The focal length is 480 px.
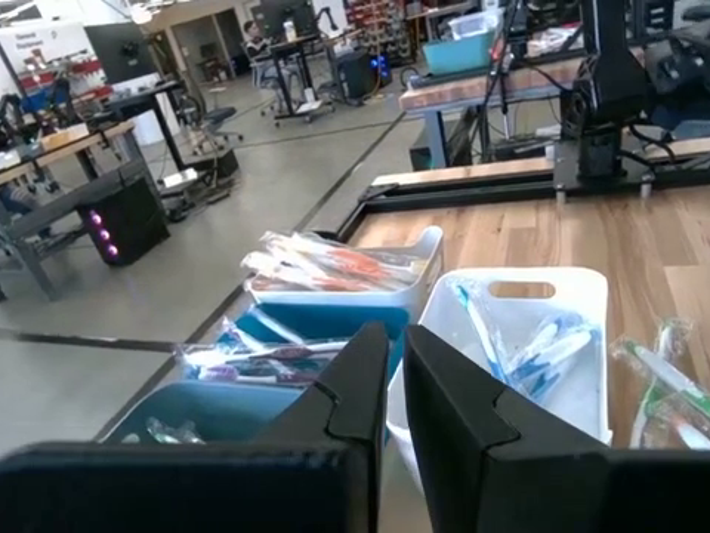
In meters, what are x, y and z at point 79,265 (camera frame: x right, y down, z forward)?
(-2.117, -0.006, 3.637)

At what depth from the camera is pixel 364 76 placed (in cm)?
586.1

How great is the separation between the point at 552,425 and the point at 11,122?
3.961m

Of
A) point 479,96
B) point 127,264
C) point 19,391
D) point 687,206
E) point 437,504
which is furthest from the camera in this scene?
point 127,264

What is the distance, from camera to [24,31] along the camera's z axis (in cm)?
450.0

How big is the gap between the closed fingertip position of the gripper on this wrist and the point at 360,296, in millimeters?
343

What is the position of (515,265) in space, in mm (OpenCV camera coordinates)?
(194, -1, 579)

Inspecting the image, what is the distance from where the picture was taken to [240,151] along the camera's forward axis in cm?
535.2

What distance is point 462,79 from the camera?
171.3 centimetres

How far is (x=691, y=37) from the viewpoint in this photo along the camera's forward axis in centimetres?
42.0

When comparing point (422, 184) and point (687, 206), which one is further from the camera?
point (422, 184)

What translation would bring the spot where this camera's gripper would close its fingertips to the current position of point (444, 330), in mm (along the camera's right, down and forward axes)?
(69, 37, 311)

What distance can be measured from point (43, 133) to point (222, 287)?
171.5cm

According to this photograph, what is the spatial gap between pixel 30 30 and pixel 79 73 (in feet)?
1.998

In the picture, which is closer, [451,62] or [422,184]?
[422,184]

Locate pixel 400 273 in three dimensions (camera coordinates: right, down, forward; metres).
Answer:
(0.050, 0.007, 0.531)

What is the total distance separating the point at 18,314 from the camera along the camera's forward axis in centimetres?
310.2

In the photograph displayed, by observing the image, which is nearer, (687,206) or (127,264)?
(687,206)

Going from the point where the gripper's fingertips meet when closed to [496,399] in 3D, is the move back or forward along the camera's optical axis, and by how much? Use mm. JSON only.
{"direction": "back", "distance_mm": 40}

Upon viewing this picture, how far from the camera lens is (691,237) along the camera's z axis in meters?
0.537

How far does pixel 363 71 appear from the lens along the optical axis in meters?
5.826

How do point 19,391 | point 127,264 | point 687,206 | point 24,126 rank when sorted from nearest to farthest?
1. point 687,206
2. point 19,391
3. point 24,126
4. point 127,264

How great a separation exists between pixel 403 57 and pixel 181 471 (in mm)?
6663

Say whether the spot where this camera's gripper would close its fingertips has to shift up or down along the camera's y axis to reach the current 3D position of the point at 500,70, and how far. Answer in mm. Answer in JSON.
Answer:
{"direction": "up", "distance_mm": 658}

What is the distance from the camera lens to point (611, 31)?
0.583 metres

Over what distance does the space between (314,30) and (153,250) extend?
3462 millimetres

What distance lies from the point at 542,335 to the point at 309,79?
5.928 metres
